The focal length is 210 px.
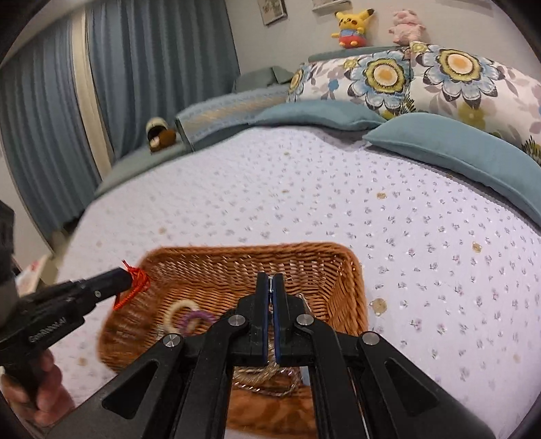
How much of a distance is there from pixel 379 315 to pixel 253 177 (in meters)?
0.454

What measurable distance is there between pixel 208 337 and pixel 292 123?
0.873 meters

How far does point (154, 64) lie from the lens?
1.447 m

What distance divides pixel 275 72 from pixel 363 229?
1.608m

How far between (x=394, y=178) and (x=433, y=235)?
18.2 centimetres

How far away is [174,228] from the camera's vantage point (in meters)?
0.426

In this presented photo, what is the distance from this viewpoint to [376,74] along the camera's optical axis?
0.602m

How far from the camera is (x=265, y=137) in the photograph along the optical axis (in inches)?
32.25

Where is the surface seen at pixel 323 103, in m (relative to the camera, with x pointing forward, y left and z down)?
(0.665, -0.190, -0.425)

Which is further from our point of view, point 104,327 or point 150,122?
point 150,122

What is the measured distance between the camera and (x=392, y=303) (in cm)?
20.4

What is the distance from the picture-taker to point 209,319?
20.8 cm

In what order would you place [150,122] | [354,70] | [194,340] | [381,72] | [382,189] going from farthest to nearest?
[150,122], [354,70], [381,72], [382,189], [194,340]

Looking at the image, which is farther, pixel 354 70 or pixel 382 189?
pixel 354 70

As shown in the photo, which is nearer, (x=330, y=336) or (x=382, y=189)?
(x=330, y=336)

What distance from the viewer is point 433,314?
0.173 metres

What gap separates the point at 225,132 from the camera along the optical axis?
1008 millimetres

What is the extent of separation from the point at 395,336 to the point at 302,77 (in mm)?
1168

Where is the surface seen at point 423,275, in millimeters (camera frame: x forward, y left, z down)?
(235, -218, 78)

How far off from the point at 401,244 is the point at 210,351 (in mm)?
325

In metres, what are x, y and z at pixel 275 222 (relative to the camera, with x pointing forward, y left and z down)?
(0.376, -0.009, 0.006)

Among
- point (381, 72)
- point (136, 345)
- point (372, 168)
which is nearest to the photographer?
point (136, 345)

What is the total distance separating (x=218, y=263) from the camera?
10.10 inches
